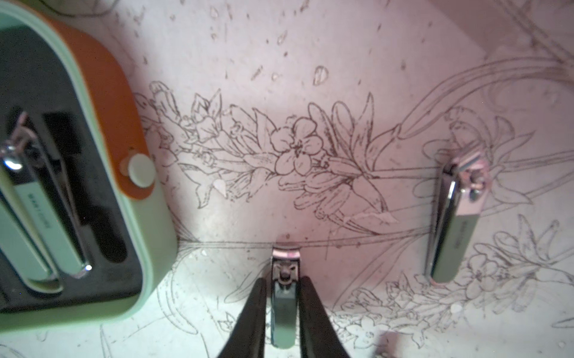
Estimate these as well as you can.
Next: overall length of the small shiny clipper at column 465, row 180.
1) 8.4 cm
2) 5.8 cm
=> 2) 5.8 cm
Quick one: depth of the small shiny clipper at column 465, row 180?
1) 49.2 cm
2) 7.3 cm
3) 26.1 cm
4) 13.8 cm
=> 2) 7.3 cm
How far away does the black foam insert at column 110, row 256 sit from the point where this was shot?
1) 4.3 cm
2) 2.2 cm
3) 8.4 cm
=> 3) 8.4 cm
